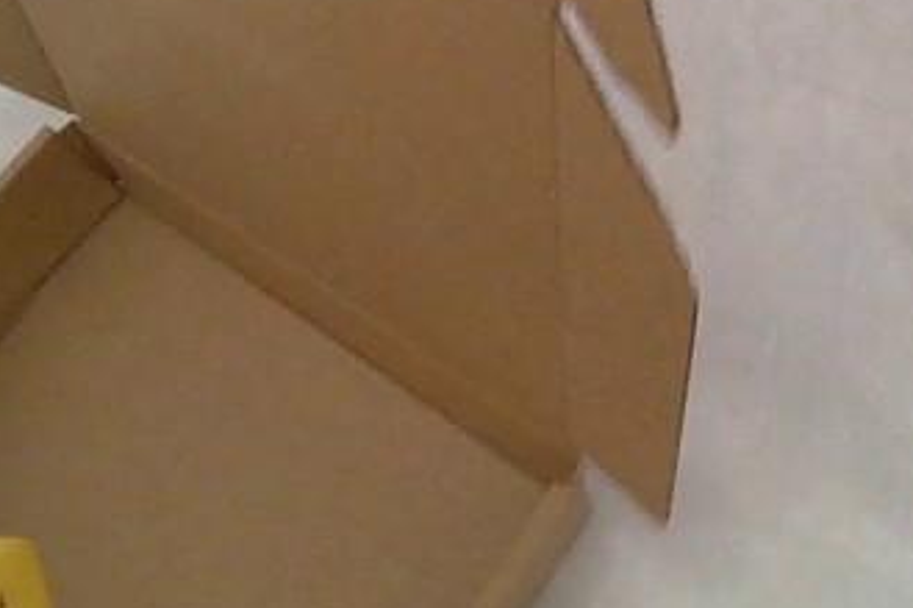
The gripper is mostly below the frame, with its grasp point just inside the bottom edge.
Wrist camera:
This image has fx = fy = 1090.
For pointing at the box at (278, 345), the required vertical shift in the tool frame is down.
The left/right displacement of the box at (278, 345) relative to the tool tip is 0.07 m to the left.
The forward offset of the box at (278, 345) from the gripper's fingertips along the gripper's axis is 0.21 m.
